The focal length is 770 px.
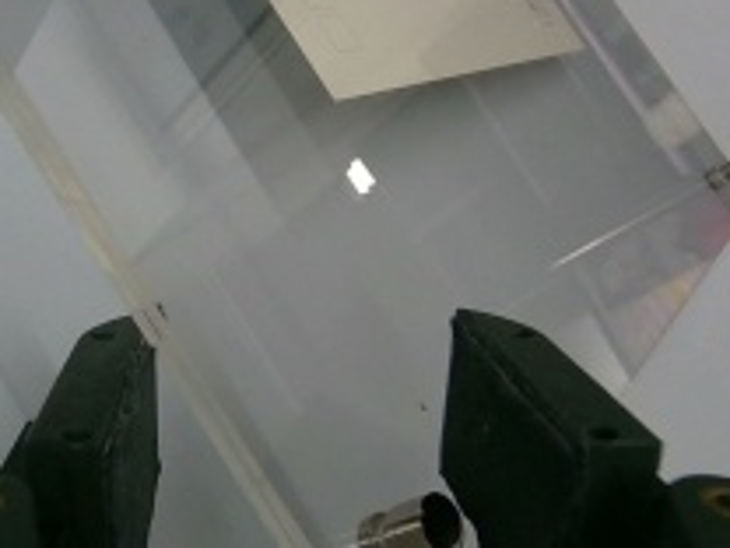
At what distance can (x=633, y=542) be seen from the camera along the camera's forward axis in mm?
75

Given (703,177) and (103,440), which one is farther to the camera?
(703,177)

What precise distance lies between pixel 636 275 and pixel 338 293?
0.106 m

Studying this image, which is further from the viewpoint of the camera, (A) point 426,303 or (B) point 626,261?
(B) point 626,261

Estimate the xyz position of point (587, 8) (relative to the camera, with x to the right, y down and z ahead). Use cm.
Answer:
(7.6, -9.2, 28.8)

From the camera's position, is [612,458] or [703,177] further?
[703,177]

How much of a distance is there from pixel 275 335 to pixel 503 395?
8.6cm

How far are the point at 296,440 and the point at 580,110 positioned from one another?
6.14 inches

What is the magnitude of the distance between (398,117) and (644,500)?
0.153 meters

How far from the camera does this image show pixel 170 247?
0.532ft

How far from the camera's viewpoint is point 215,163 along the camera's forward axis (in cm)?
17.6

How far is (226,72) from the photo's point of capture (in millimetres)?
186

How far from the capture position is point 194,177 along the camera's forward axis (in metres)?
0.172

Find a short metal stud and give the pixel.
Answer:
(408, 532)

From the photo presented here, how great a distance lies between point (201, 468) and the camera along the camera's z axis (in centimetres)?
14.0

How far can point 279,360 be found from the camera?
16.6 centimetres

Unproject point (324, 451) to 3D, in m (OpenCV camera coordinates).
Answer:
(-0.009, 0.038, 0.162)

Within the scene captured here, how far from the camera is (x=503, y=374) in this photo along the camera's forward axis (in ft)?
0.296
